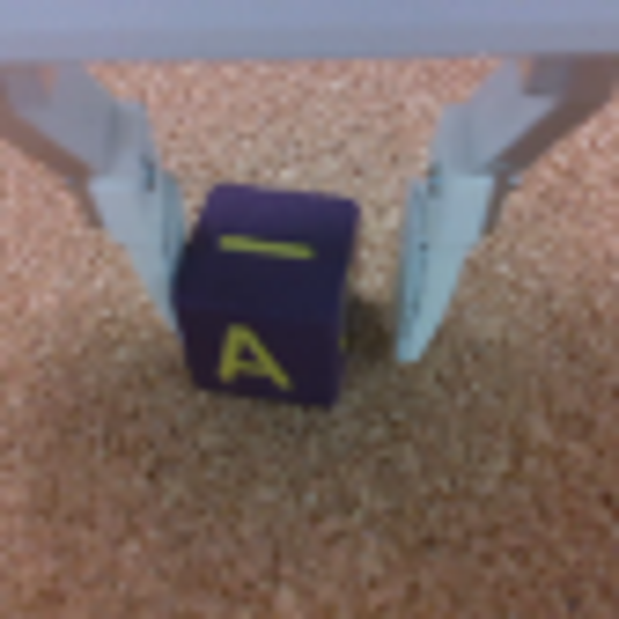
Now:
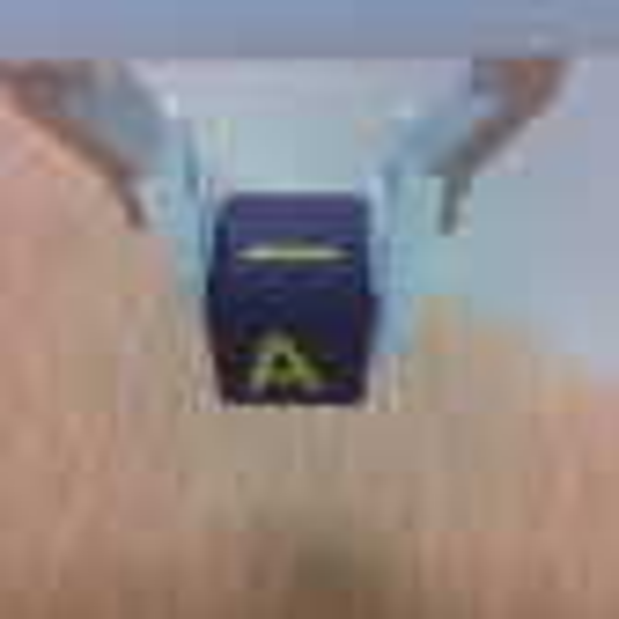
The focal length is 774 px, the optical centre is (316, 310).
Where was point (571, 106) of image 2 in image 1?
out of view
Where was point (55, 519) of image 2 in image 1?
out of view
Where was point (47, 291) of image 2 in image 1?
out of view
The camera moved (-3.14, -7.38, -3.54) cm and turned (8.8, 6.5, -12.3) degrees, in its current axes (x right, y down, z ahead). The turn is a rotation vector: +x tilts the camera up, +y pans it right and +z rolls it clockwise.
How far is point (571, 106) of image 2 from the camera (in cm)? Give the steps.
Same point in image 1: out of view, so can't triangulate
Depth by eye ≈ 33.2 cm
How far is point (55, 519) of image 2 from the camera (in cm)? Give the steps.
Same point in image 1: out of view, so can't triangulate
Depth by eye ≈ 24.1 cm
